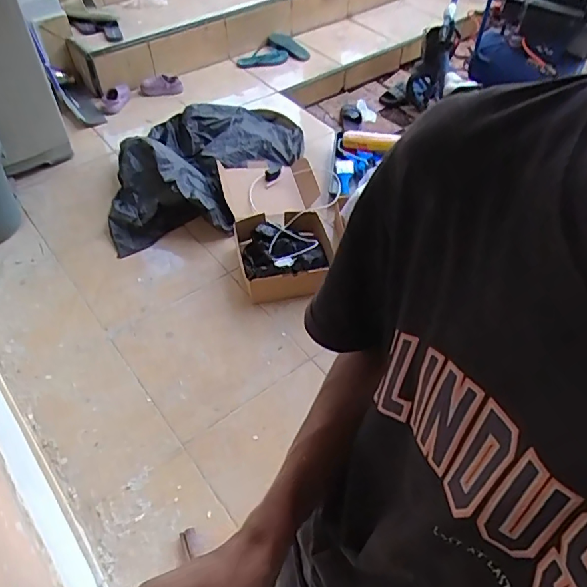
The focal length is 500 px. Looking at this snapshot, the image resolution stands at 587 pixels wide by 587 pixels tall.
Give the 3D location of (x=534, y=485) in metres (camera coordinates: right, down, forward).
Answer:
(0.101, 0.080, 0.208)

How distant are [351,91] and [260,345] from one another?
1684mm

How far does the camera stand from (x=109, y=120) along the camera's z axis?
2.188 meters

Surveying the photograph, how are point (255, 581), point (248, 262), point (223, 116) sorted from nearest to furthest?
point (255, 581) < point (248, 262) < point (223, 116)

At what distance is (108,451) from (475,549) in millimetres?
1098

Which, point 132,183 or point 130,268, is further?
point 132,183

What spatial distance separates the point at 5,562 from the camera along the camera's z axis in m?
0.549

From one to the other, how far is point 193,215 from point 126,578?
103.7 centimetres

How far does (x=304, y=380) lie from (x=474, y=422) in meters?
1.107

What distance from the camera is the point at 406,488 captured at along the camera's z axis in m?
0.316

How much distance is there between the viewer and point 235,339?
55.69 inches

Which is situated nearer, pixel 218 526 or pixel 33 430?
pixel 218 526

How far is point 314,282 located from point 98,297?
2.183 ft

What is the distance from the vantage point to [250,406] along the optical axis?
4.170ft

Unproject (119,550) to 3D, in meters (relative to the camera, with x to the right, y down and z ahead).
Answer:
(-0.363, 0.536, 1.034)

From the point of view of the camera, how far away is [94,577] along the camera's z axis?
92.1 cm

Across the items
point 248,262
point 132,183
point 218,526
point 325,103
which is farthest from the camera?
point 325,103

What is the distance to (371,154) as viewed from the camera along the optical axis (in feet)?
6.302

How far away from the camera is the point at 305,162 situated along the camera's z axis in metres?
1.773

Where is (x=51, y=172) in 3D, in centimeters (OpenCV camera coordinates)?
(-91.3, -45.6, 187.4)

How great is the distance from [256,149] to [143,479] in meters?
1.204

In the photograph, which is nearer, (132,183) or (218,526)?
(218,526)

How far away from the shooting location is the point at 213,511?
3.627 ft
